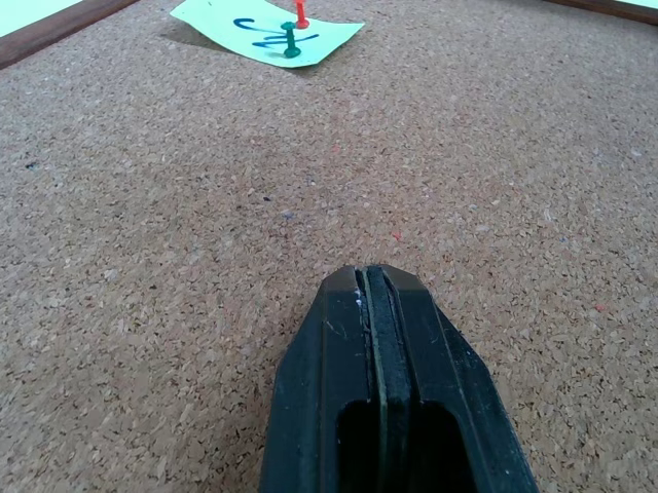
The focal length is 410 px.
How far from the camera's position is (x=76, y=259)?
0.356ft

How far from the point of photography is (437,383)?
6.1 cm

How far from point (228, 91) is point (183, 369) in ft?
0.38

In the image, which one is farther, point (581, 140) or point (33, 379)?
point (581, 140)

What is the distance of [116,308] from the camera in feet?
0.33

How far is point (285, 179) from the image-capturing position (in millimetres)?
132

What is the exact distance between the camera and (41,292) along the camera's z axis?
102mm

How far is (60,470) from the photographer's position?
3.08 inches

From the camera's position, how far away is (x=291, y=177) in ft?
0.44

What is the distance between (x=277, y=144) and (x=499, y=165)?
7.9cm

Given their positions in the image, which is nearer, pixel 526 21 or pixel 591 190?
pixel 591 190

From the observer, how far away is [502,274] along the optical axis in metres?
0.11

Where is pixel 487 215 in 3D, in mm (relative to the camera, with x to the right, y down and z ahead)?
(50, -11, 127)

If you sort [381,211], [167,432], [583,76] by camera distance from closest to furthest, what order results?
[167,432] → [381,211] → [583,76]

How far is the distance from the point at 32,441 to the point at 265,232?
0.07 m

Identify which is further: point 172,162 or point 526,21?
point 526,21

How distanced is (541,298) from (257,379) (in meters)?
0.08

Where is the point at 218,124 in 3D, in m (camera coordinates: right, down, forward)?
(-0.040, -0.046, 0.148)

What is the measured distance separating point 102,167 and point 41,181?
0.02 m

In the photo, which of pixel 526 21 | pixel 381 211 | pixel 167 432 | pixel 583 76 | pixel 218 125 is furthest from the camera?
pixel 526 21

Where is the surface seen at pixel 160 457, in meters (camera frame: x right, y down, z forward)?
(-0.033, 0.042, 0.081)

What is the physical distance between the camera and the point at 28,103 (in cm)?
15.0

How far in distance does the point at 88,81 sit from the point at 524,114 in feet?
0.58
